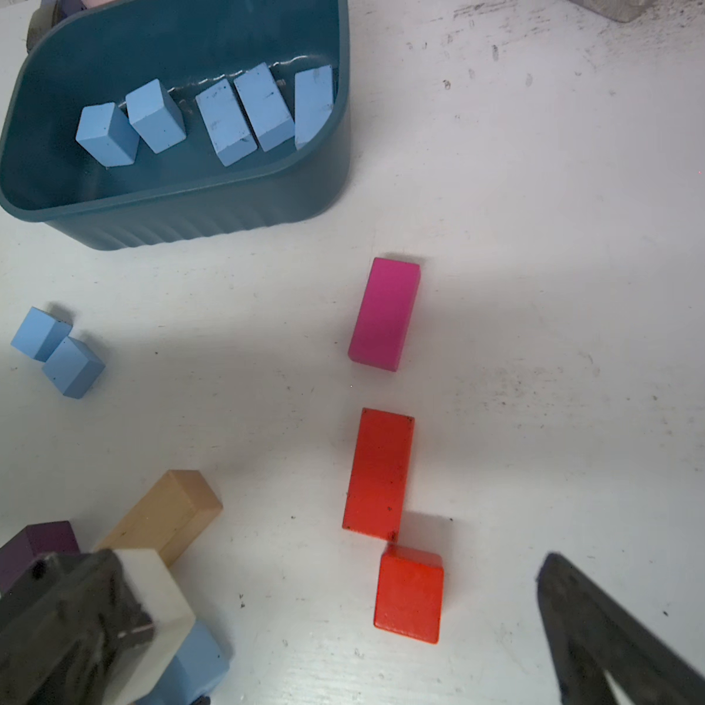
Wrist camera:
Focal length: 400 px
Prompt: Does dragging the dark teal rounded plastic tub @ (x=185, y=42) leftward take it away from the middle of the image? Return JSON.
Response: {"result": "yes"}

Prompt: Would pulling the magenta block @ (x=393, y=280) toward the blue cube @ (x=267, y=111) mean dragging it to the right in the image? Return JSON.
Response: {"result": "no"}

